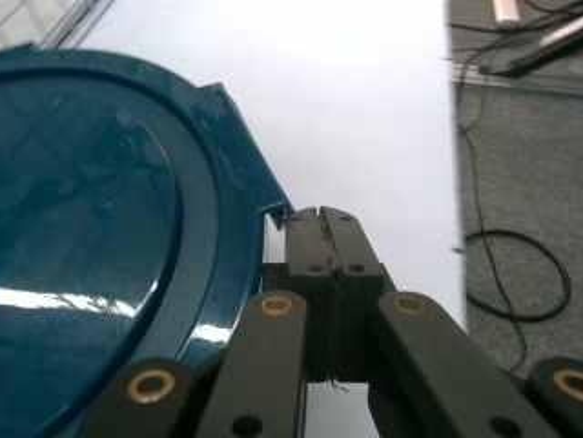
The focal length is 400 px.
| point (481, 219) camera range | 0.912m |
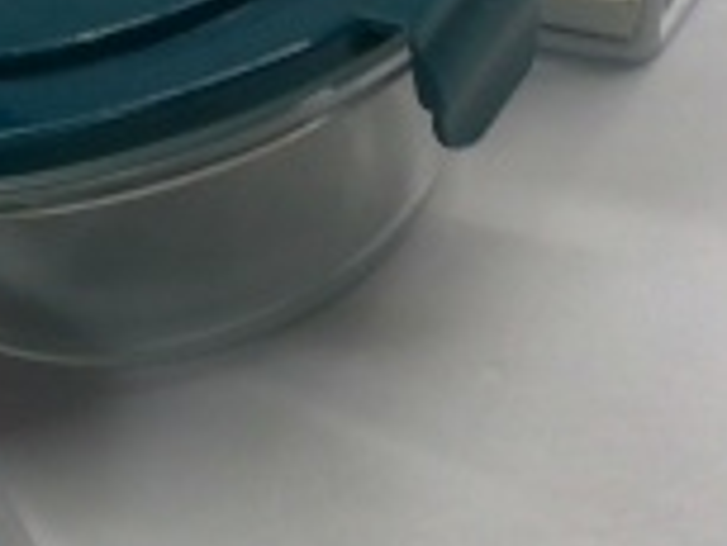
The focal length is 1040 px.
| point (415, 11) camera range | 0.154m |
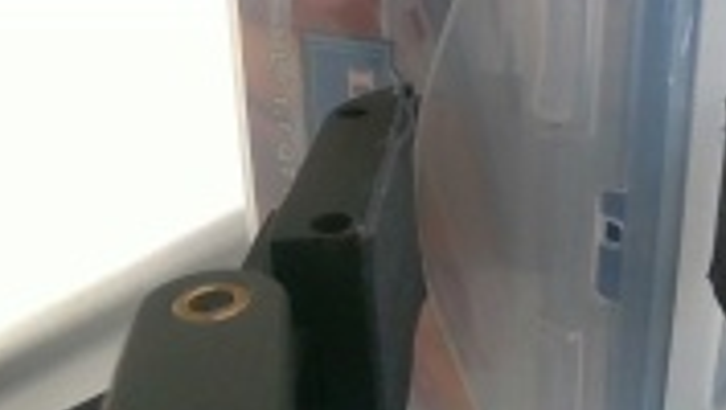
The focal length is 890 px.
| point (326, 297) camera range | 0.087m |
